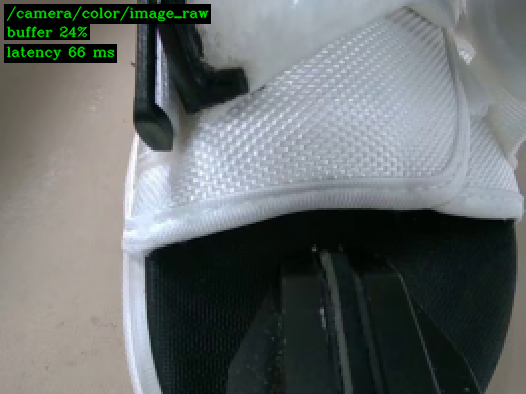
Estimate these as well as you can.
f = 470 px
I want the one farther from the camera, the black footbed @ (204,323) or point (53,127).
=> Point (53,127) is further away.
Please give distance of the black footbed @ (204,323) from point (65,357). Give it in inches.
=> 1.4 inches or so.
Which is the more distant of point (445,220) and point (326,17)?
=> Point (445,220) sits farther back.
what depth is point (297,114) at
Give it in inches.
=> Somewhere near 3.4 inches.
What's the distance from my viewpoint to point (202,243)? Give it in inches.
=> 3.6 inches, roughly.
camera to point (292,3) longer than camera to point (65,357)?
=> no
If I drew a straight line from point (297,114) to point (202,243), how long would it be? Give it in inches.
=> That's roughly 1.2 inches.
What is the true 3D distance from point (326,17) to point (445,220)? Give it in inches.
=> They're about 2.5 inches apart.
